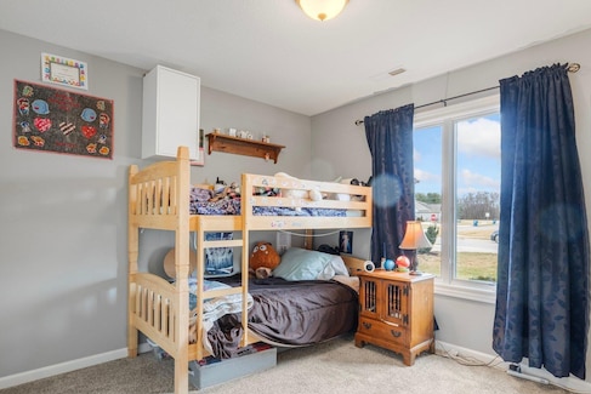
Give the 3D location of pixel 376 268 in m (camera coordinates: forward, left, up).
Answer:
(3.27, -0.78, -0.69)

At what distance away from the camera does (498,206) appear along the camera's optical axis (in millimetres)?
2744

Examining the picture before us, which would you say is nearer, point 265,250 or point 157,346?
point 157,346

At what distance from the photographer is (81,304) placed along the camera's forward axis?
2.69 meters

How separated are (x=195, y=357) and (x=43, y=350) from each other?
121cm

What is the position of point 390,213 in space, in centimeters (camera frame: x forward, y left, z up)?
(330, -91, -17)

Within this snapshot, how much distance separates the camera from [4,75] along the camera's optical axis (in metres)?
2.52

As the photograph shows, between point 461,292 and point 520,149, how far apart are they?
3.96 feet

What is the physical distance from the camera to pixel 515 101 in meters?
2.53

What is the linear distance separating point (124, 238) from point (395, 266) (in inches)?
90.7

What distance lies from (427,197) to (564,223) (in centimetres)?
112

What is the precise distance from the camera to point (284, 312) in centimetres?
262

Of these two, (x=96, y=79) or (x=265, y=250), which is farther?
(x=265, y=250)

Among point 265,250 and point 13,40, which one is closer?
point 13,40

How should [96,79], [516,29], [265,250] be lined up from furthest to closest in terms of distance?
[265,250] → [96,79] → [516,29]

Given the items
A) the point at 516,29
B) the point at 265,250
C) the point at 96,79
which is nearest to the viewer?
the point at 516,29

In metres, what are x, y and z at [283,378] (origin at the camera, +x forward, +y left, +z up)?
(2.38, 0.08, -1.28)

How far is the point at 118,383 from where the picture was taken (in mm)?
2356

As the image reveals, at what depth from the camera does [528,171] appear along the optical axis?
2384 millimetres

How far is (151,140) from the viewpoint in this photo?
2.93m

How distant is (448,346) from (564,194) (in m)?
1.49

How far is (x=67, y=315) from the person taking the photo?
2.62 meters

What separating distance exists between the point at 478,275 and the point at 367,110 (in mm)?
1932
